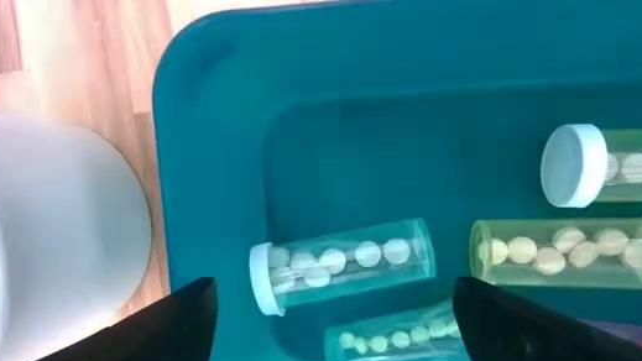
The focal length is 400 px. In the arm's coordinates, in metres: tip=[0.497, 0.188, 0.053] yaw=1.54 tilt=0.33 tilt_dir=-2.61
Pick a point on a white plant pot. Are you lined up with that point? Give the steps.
White plant pot: at (40, 235)
Where the gripper would land: (349, 272)
Error right in the picture ≈ -0.085 m
Error up in the picture ≈ 0.016 m
Picture right, in the arm's axes = (cos(yaw), sin(yaw)) = (cos(1.54), sin(1.54)) = (0.031, 1.000)
Picture up, in the arm's axes = (-sin(yaw), cos(yaw)) = (-1.000, 0.031)
Move = error right * picture right + error up * picture up = -0.085 * (0.031, 1.000) + 0.016 * (-1.000, 0.031) = (-0.019, -0.085) m
Target = tip + move = (0.497, 0.188) + (-0.019, -0.085) = (0.478, 0.103) m
Distance to move = sqrt((-0.019)^2 + (-0.085)^2) = 0.087 m
Lined up (within 0.02 m)? 0.087 >= 0.02, so no
